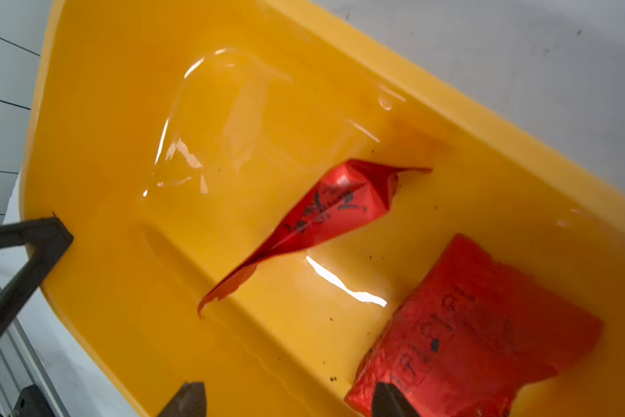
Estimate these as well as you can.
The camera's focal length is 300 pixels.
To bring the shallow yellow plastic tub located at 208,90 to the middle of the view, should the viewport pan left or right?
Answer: Left.
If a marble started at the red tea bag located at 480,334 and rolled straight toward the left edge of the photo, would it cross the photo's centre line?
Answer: Yes.
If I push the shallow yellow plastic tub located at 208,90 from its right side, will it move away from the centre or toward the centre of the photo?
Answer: Away from the centre.
